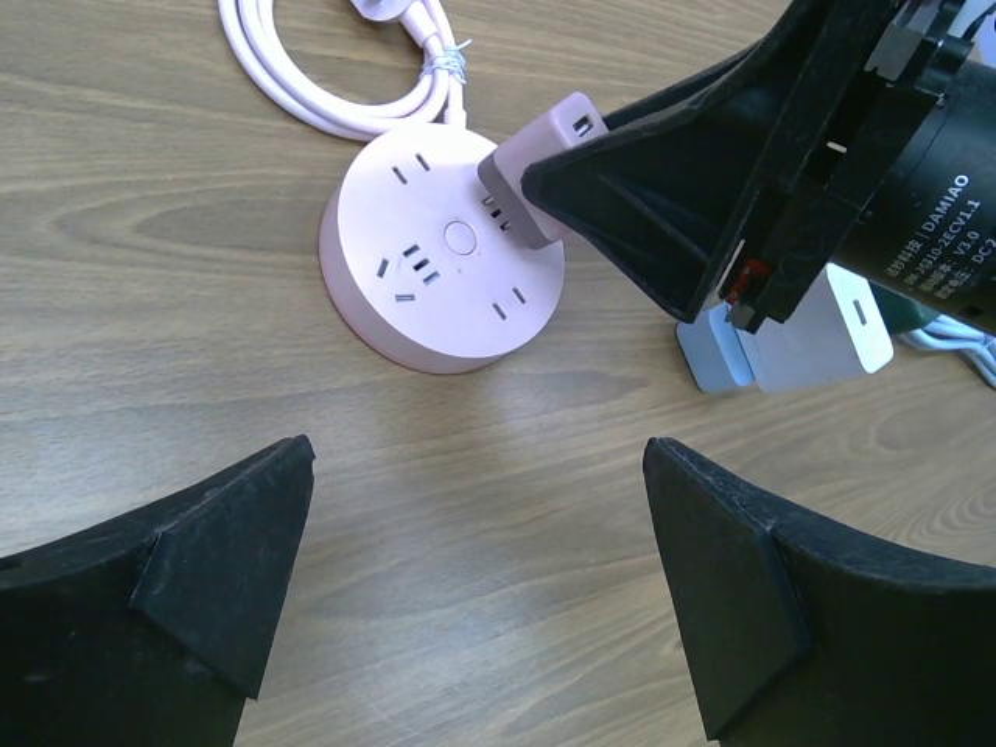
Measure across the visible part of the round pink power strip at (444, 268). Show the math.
Real size ≈ 9.5 cm
Endpoints: (363, 150), (504, 355)
Size in the image = √((504 − 363)² + (355 − 150)²) = 249 px
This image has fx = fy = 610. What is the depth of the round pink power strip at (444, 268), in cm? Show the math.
Depth = focal length × real size / size in the image = 610 × 9.5 / 249 = 23.3 cm
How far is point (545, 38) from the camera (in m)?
0.330
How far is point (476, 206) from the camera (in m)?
0.251
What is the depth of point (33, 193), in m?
0.201
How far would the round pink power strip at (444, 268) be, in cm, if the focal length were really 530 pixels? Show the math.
Depth = focal length × real size / size in the image = 530 × 9.5 / 249 = 20.2 cm
